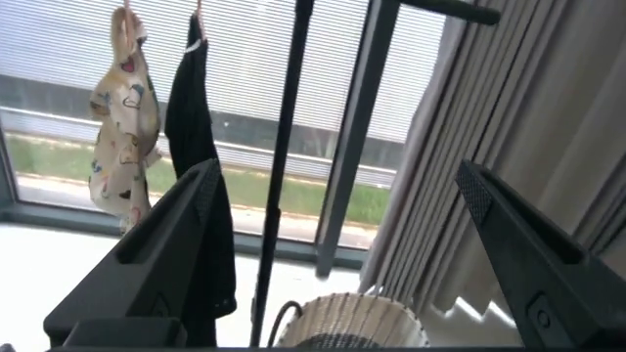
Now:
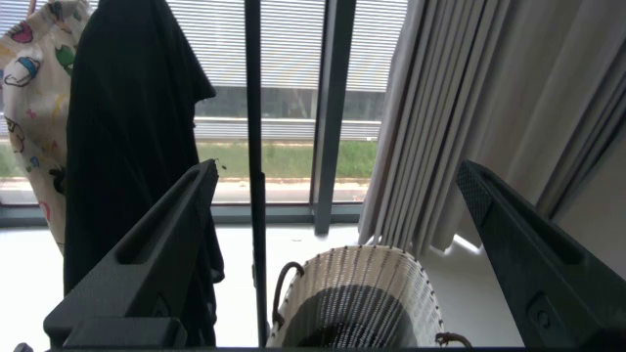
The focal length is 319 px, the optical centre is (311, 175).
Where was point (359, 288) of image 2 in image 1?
[355, 339]
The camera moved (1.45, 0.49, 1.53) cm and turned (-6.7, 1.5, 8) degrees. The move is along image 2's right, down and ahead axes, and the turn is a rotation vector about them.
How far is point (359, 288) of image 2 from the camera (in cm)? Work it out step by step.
In image 1: (355, 339)
Lens distortion: small
Corrected for the turn = (355, 339) rotated by (6.7, -1.5, -8) degrees = (363, 287)
Shift in x = 363 - 359 = 4 px, too small to triangulate
Estimated depth ~ 89.0 cm
